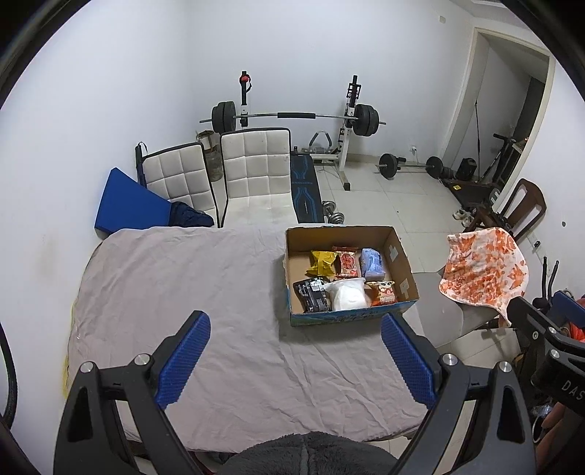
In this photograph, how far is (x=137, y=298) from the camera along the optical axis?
55.4cm

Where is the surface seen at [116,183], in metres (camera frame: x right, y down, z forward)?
(-0.782, -0.276, 0.726)

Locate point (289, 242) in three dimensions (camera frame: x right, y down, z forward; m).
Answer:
(-0.017, -0.013, 0.667)

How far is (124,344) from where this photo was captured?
45.6 cm

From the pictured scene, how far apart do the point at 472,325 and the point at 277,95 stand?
2286mm

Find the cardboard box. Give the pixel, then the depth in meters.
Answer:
(402, 255), 0.589 meters

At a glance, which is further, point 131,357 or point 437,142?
point 437,142

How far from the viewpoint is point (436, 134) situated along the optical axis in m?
2.13

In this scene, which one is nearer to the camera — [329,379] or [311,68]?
[329,379]

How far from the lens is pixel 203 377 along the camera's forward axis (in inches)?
17.58

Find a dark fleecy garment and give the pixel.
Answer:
[307,453]

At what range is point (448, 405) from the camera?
4.6 cm

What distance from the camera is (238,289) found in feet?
2.01

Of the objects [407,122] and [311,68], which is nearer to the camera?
[311,68]

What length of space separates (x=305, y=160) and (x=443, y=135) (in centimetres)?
189.9

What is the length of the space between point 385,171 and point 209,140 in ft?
6.13

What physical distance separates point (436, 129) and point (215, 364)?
3041 mm

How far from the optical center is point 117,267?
0.61 m

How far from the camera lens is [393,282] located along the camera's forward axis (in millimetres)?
599
